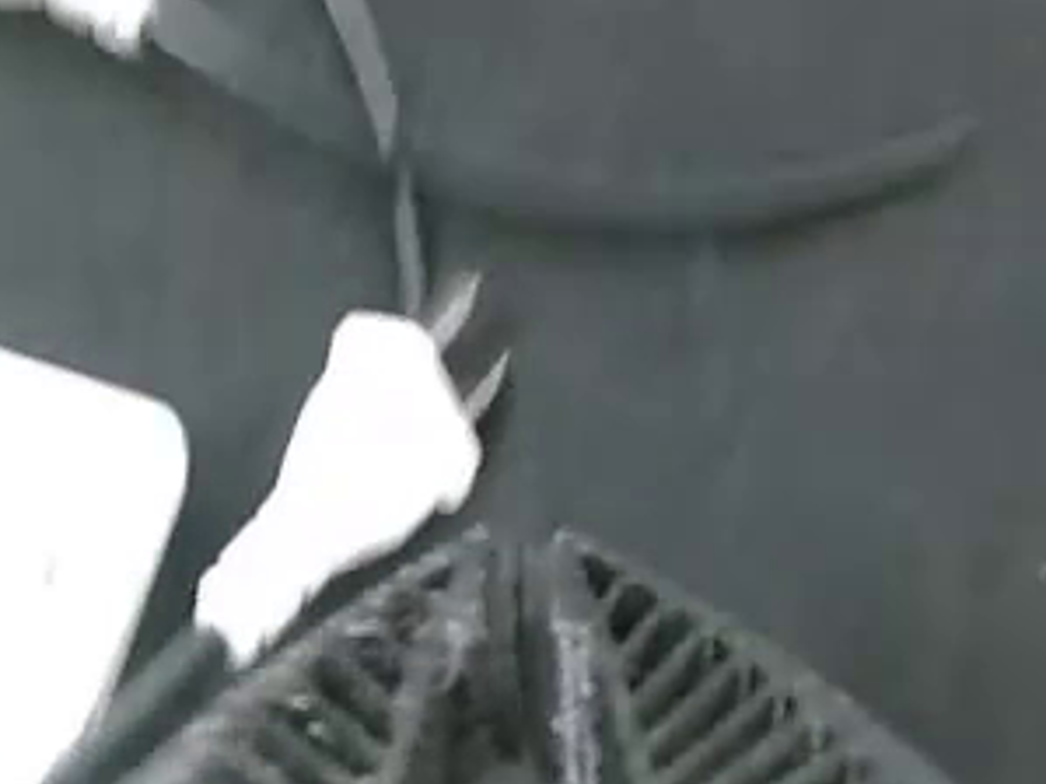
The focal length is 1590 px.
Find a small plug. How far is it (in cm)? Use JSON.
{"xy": [351, 467], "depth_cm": 19.4}
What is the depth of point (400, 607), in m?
0.12
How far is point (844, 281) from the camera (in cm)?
23.5
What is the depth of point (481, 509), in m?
0.21
